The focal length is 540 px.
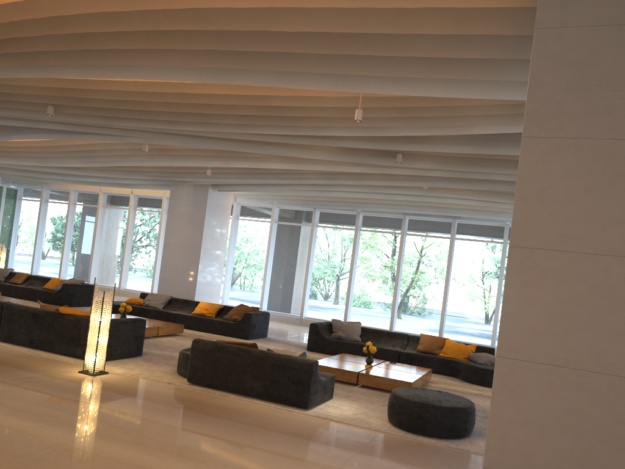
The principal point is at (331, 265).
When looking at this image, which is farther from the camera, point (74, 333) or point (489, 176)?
point (489, 176)

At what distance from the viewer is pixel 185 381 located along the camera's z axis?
22.5 ft

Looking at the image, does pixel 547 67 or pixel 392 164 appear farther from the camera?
pixel 392 164

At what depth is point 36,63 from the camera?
20.6 feet

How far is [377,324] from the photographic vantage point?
15.5 m

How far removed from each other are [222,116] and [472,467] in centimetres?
573

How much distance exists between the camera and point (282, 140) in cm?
826

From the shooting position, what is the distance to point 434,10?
4647mm

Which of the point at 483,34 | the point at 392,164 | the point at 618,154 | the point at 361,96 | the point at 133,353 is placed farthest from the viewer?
the point at 392,164

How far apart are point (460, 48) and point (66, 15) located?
13.4 feet

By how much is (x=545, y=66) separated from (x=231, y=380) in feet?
16.1

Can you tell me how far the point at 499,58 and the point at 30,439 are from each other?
5.21 metres

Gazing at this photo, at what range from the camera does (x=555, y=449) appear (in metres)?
2.91

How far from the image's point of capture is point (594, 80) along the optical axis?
296cm

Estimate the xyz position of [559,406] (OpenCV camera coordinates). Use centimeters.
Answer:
(123, 76, 292)

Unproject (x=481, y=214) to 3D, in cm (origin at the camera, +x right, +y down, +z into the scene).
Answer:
(384, -130, 1381)

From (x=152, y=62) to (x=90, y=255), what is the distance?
50.1 ft

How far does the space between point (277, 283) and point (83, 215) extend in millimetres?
8204

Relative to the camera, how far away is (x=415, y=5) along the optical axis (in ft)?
14.5

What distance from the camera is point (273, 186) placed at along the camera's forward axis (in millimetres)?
13300

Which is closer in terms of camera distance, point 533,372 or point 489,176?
point 533,372

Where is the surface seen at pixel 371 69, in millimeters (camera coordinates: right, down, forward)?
(394, -1922, 5313)

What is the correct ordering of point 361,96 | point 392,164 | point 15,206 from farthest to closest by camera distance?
point 15,206 > point 392,164 > point 361,96
